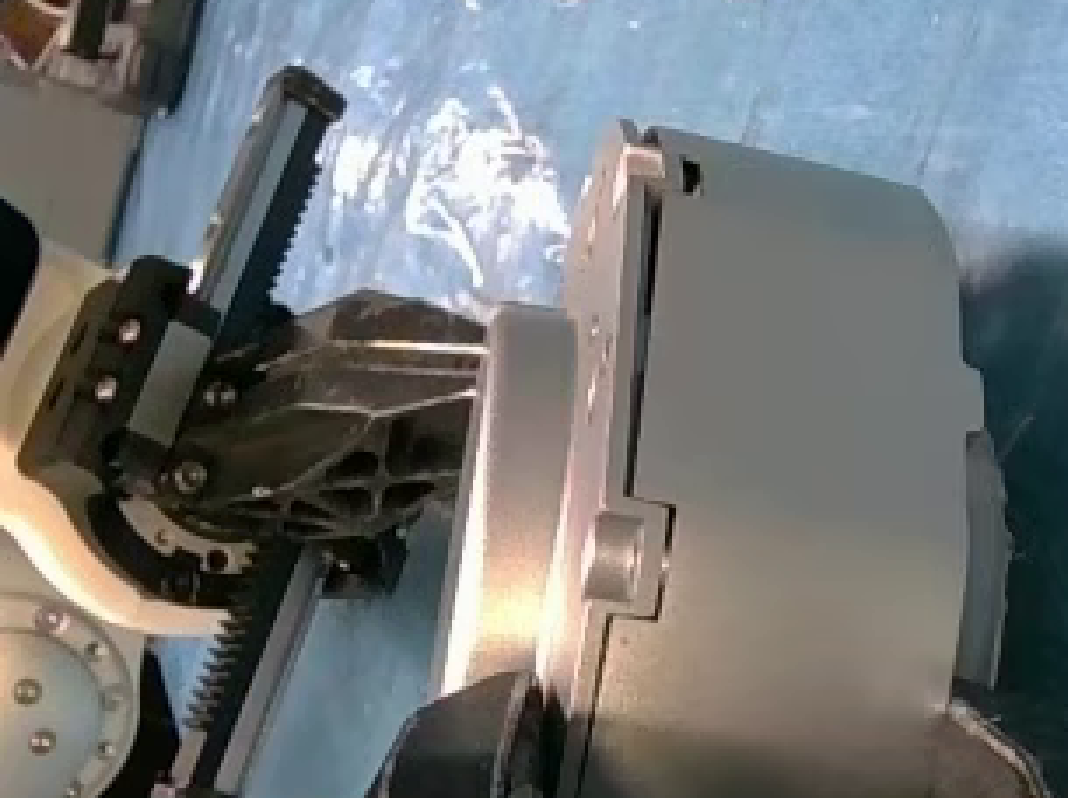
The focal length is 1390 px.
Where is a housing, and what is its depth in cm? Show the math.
Location: (751, 614)
Edge pixels: (542, 619), (996, 655)
Size in the image = sqrt((996 - 542)^2 + (655 - 619)^2) = 455 px
Real size: about 3.1 cm
Depth = focal length * real size / size in the image = 1390 * 3.1 / 455 = 9.5 cm
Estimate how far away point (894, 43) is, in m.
0.17
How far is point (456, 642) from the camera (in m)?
0.10
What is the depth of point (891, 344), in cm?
9.9
